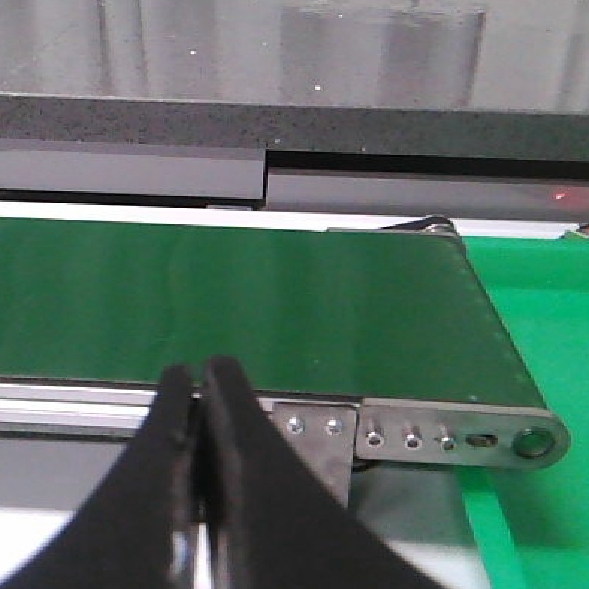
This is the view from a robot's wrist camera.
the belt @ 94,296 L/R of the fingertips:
left
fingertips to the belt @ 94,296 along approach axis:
22.5 cm
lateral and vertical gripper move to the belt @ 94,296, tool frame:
5.3 cm left, then 9.2 cm down
